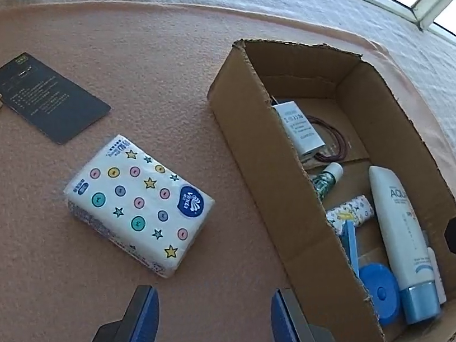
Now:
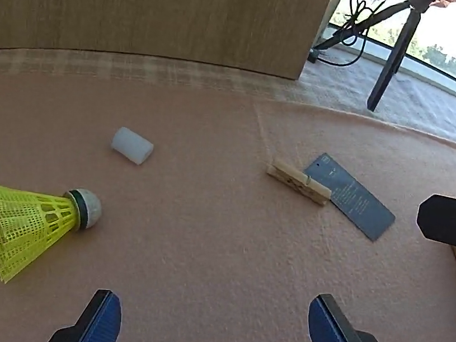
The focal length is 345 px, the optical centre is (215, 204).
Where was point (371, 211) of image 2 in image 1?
[68, 107]
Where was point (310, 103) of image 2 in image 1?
[37, 3]
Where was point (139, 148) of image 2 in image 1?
out of view
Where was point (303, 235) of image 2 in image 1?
out of view
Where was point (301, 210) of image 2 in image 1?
out of view
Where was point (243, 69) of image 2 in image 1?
out of view
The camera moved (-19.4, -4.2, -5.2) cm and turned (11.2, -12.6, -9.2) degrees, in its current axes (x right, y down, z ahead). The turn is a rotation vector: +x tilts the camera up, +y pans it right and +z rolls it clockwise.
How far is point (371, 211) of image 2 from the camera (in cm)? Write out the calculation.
In image 1: (68, 107)
Lens distortion: too large to triangulate
Depth by eye ≈ 30.8 cm
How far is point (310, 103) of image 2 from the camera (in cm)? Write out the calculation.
In image 1: (37, 3)
Lens distortion: too large to triangulate
Depth by eye ≈ 38.5 cm
